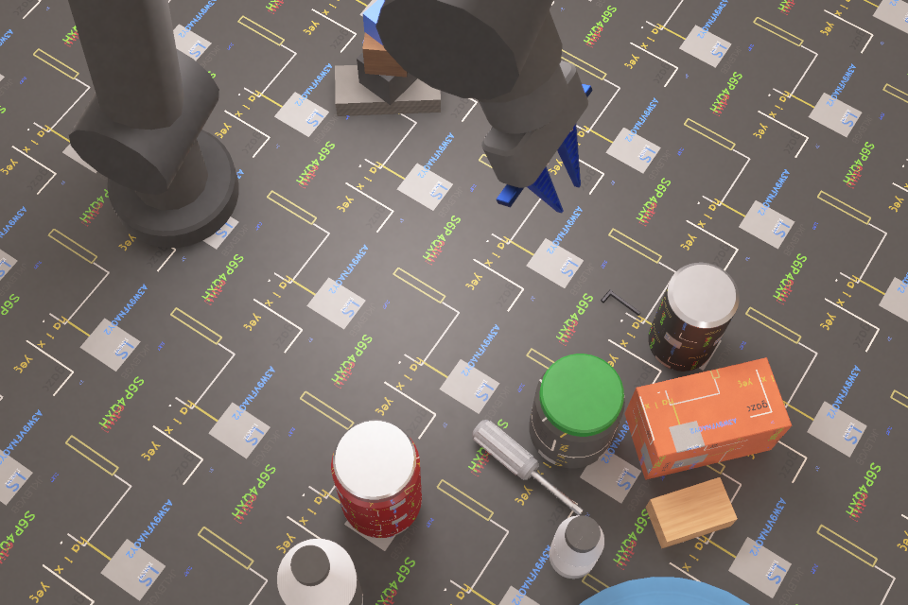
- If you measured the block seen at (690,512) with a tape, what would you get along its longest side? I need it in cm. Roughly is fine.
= 7
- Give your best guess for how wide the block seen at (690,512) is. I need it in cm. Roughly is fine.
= 4
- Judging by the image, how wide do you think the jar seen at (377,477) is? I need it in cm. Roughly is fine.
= 8
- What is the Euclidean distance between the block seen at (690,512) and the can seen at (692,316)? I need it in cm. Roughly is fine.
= 18
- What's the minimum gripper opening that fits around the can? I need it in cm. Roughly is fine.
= 6
